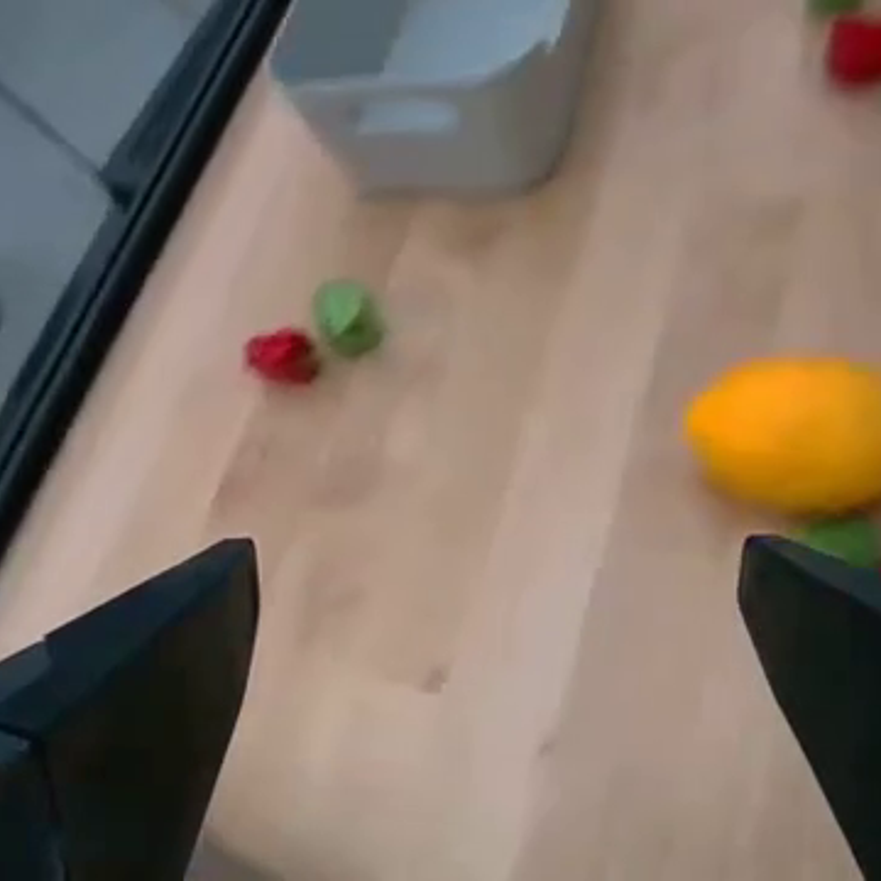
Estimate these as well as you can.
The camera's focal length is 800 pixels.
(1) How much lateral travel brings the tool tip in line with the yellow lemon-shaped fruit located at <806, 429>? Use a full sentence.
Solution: Seen from the wrist camera, the yellow lemon-shaped fruit located at <806, 429> is offset from the fingertips by 11.4 cm right.
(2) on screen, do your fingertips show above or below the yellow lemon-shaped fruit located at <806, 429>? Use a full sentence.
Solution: The fingertips appear below the yellow lemon-shaped fruit located at <806, 429> in the picture.
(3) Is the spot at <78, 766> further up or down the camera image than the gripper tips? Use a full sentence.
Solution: The spot at <78, 766> is further down in the camera image.
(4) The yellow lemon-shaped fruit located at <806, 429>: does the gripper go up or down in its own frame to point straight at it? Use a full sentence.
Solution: In the gripper frame, the vertical direction toward the yellow lemon-shaped fruit located at <806, 429> is down.
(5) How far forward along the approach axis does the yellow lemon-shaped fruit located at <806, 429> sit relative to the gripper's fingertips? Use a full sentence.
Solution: In the gripper's forward direction, the gap from the tips to the yellow lemon-shaped fruit located at <806, 429> measures 15.0 cm.
